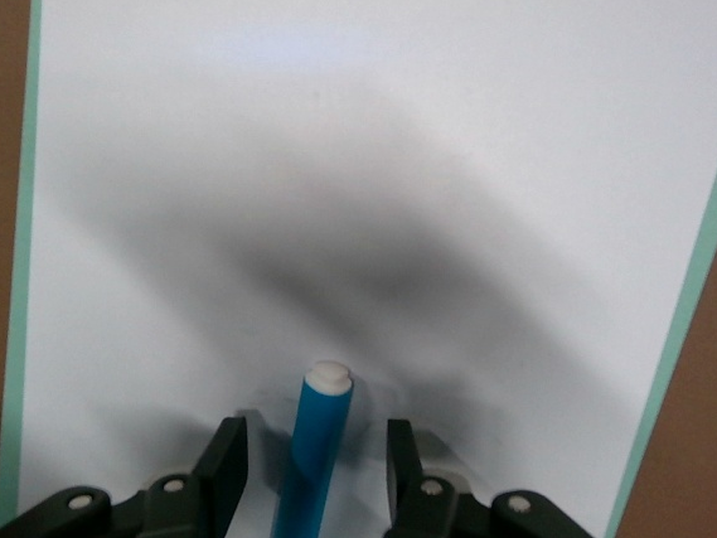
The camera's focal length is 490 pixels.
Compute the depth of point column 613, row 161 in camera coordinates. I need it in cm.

14.9 cm.

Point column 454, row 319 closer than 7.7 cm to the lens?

Nope.

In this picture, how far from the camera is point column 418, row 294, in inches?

6.2 in.

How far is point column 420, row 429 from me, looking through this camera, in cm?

16.6 cm.

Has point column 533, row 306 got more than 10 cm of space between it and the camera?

Yep.

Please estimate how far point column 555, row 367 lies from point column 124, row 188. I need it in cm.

15.2 cm.

